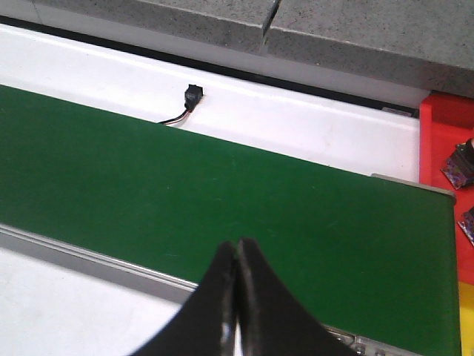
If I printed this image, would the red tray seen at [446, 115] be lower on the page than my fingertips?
no
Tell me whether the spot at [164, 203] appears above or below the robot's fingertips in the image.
above
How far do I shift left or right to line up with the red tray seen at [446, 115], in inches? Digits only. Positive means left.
-10.6
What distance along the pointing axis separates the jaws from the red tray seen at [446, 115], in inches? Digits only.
14.1
